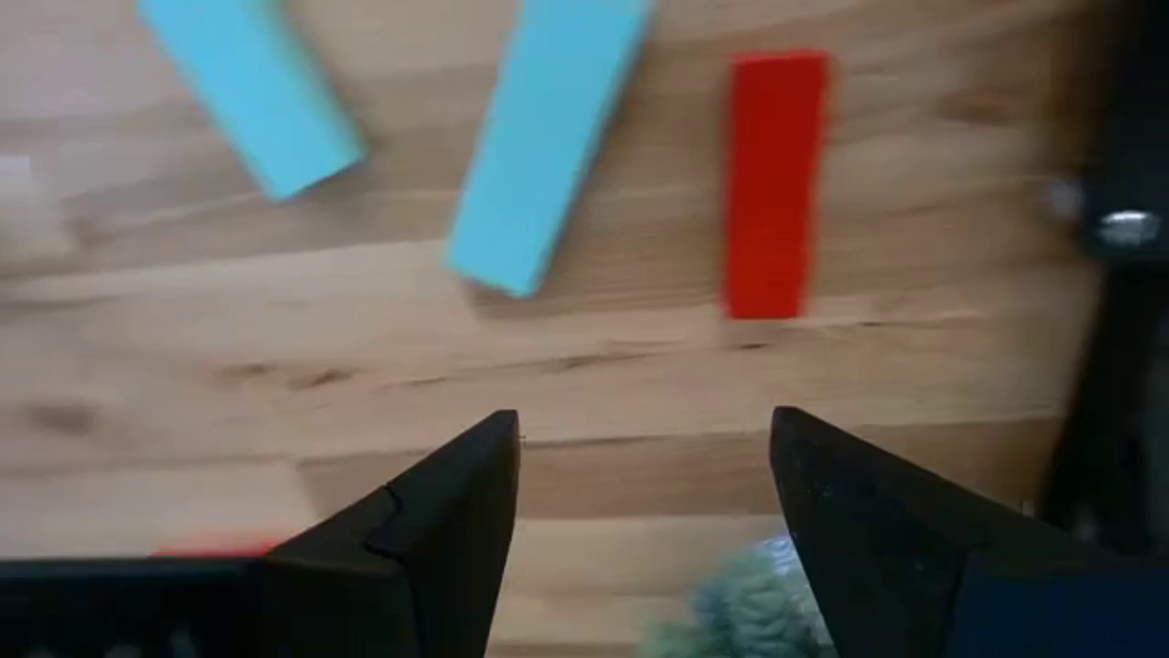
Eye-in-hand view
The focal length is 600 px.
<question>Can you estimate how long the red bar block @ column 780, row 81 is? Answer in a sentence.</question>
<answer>The longest visible dimension of the red bar block @ column 780, row 81 is 81 mm.</answer>
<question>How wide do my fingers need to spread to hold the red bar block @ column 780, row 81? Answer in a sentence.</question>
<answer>From the image, the width of the red bar block @ column 780, row 81 is estimated at 25 mm.</answer>
